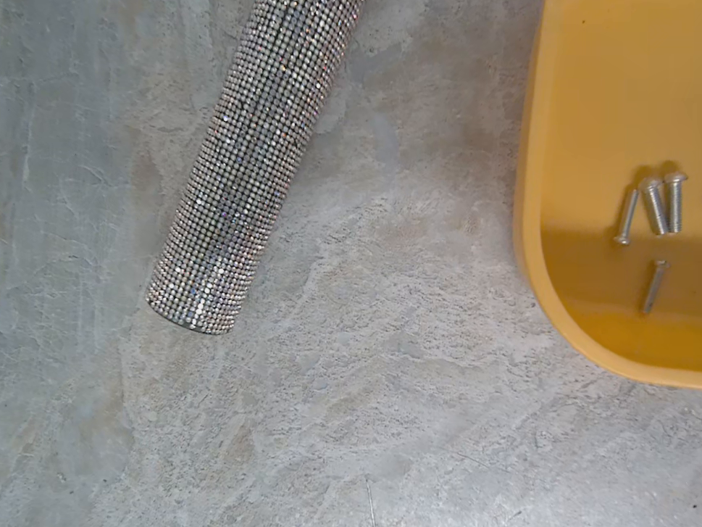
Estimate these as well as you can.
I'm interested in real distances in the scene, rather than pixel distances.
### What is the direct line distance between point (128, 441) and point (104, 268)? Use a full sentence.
The 3D distance between point (128, 441) and point (104, 268) comes to 7.9 cm.

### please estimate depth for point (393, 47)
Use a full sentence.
Looking through the camera, point (393, 47) is about 21.7 cm away.

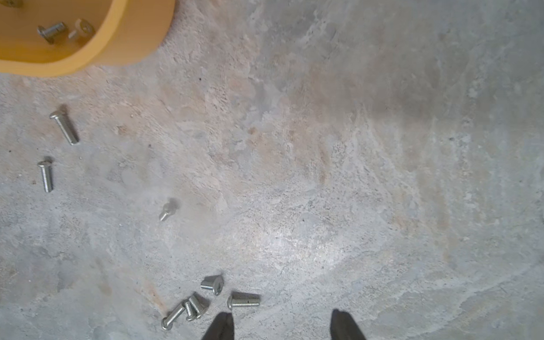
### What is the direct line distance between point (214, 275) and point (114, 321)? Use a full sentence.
The 3D distance between point (214, 275) and point (114, 321) comes to 10.1 cm.

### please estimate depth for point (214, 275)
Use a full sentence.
Looking through the camera, point (214, 275) is about 22.8 cm away.

